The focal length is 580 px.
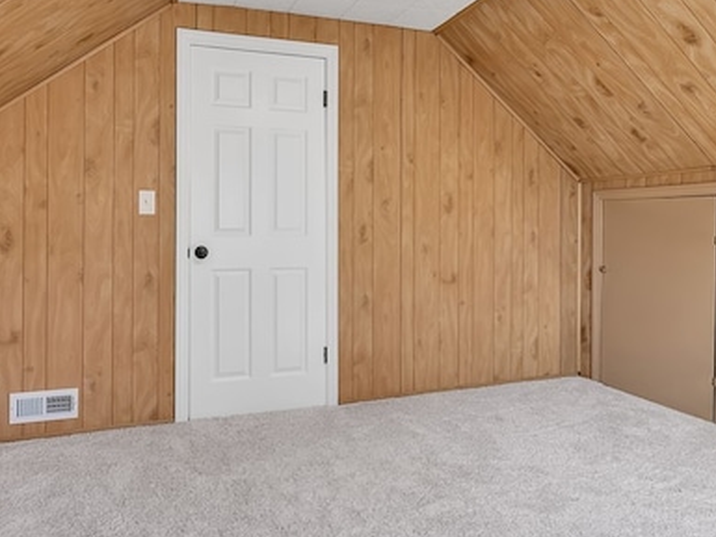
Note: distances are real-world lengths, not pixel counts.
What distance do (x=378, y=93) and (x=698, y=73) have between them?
4.96 ft

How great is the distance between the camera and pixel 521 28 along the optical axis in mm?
2883

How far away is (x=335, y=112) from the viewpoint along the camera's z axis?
308 cm

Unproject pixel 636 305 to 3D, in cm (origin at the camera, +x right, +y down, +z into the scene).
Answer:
(160, 20, 346)

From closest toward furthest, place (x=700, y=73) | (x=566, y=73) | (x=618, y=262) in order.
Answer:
(x=700, y=73), (x=566, y=73), (x=618, y=262)

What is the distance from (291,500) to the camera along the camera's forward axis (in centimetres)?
208

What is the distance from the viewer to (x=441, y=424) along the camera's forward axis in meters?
2.88

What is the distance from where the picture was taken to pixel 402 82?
128 inches

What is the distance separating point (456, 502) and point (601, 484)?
592mm

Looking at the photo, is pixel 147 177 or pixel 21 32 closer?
pixel 21 32

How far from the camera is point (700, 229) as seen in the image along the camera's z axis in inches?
121

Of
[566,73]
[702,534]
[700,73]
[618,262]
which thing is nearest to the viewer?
[702,534]

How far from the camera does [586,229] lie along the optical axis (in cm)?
378

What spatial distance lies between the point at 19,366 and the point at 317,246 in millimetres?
1532

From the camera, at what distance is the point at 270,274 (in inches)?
119

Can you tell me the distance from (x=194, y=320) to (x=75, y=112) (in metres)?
1.15

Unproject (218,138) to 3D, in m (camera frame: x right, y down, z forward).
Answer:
(-0.71, -0.67, 2.86)

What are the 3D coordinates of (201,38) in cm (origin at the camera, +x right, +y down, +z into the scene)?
(-79, -116, 278)

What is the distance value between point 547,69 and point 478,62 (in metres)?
0.44

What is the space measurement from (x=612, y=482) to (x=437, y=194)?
1.72 m

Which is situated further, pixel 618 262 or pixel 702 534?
pixel 618 262

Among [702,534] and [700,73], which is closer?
[702,534]

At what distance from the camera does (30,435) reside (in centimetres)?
261
